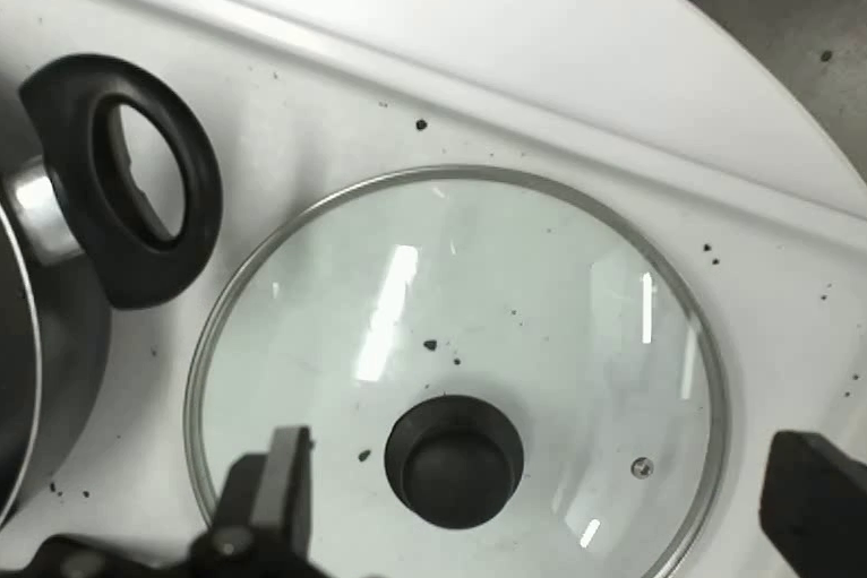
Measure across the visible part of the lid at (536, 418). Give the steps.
Physical span ≈ 24.7 cm
Edges: (231, 281), (715, 499)
Span in the image = sqrt((715 - 231)^2 + (499 - 281)^2) = 531 px
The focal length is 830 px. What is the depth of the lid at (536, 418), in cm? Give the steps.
Distance from the camera = focal length * physical span / span in the image = 830 * 24.7 / 531 = 38.6 cm
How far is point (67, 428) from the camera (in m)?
0.33
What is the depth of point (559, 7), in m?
0.34
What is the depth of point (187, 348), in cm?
38.5
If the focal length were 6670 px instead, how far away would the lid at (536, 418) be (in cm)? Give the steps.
Distance from the camera = focal length * physical span / span in the image = 6670 * 24.7 / 531 = 310.3 cm
